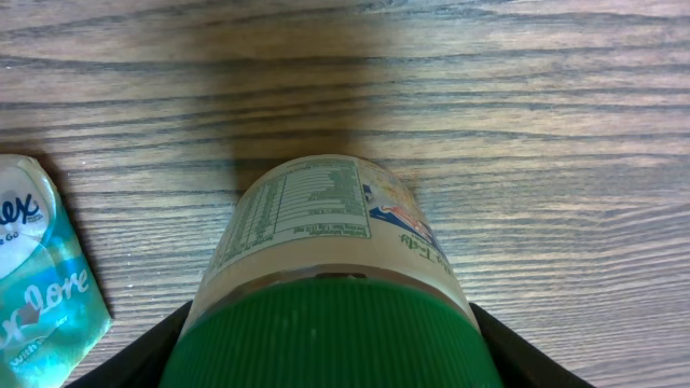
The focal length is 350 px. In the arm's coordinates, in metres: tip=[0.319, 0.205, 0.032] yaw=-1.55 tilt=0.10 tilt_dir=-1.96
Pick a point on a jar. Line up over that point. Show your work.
Jar: pixel (323, 233)
Where the gripper would land: (332, 239)
Offset right in the picture ≈ -0.004 m
Offset up in the picture ≈ 0.035 m
Picture right, in the arm's axes = (cos(yaw), sin(yaw)) = (cos(-1.55), sin(-1.55)) = (0.021, -1.000)
Picture up, in the arm's axes = (-sin(yaw), cos(yaw)) = (1.000, 0.021)
Move = offset right × picture right + offset up × picture up = -0.004 × (0.021, -1.000) + 0.035 × (1.000, 0.021) = (0.035, 0.005) m
New position = tip + move = (0.319, 0.205) + (0.035, 0.005) = (0.354, 0.210) m
Distance to move = √(0.035² + 0.005²) = 0.035 m
Lined up before the move (within 0.02 m)? 0.035 ≥ 0.02, so no
